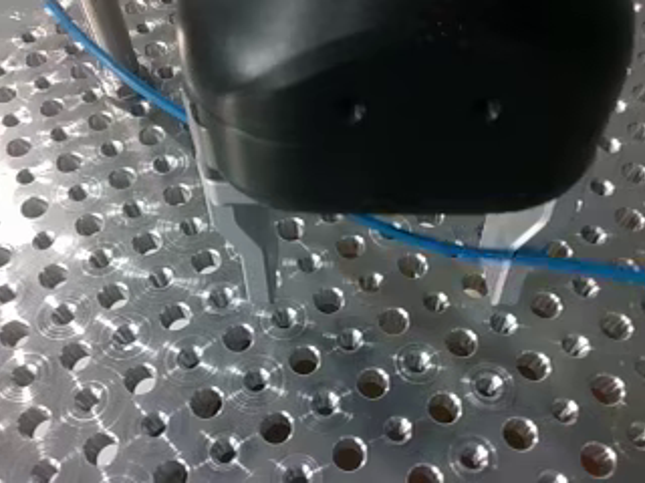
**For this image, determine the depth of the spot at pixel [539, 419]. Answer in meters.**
0.160m.

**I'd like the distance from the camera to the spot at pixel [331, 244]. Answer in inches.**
7.6in.

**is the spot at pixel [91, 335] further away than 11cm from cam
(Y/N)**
Y.

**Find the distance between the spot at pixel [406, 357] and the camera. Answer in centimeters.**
17.1cm.

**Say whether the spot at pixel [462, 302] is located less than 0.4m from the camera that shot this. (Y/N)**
Y.

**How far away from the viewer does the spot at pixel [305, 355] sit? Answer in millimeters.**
175mm.

